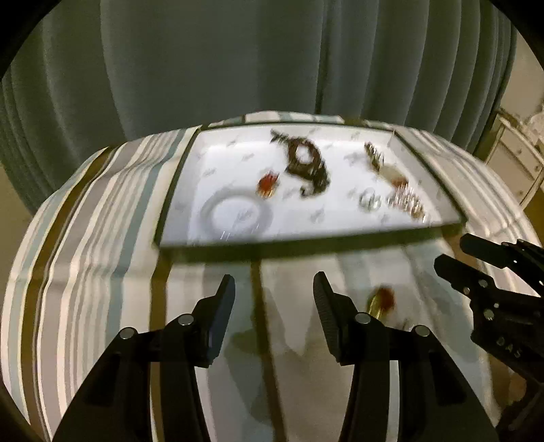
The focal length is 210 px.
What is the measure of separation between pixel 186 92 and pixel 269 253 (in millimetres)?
597

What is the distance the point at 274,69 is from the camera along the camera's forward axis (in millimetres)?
480

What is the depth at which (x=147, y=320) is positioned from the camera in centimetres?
13.6

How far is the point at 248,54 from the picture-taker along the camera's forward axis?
1.420 ft

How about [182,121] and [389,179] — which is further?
[182,121]

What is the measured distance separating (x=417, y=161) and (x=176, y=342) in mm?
346

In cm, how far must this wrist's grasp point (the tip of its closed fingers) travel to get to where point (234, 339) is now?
5.6

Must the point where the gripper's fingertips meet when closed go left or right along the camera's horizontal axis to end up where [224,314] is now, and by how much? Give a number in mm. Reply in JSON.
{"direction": "left", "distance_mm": 24}

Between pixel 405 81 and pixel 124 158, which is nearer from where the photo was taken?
pixel 124 158

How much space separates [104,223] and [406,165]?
44.4 centimetres

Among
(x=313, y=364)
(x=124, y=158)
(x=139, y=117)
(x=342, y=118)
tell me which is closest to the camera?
(x=313, y=364)

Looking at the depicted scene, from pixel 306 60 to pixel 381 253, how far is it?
1.924ft

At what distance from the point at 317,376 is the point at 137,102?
0.77m

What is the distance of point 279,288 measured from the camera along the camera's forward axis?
0.528 feet

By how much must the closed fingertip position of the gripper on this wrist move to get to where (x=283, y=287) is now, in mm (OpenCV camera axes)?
(7, 13, 30)

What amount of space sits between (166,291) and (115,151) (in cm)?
38.4

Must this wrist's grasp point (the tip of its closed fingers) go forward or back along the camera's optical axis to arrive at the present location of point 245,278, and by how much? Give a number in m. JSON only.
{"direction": "forward", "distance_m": 0.035}

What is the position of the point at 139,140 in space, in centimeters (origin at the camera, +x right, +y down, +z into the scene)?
(-30.3, -19.3, 36.3)

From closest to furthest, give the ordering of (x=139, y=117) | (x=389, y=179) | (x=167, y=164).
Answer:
(x=389, y=179)
(x=167, y=164)
(x=139, y=117)

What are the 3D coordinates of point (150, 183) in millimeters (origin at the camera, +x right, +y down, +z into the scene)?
(-172, -61, 245)

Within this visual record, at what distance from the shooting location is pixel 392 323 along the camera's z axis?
0.14 metres

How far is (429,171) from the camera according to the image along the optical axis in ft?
0.75

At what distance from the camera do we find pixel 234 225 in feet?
0.65

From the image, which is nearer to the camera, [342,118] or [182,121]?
[342,118]

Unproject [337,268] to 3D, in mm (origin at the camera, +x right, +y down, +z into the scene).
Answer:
(54, 36, 171)

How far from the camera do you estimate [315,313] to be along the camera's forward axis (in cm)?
14.7

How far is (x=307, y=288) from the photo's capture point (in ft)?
0.53
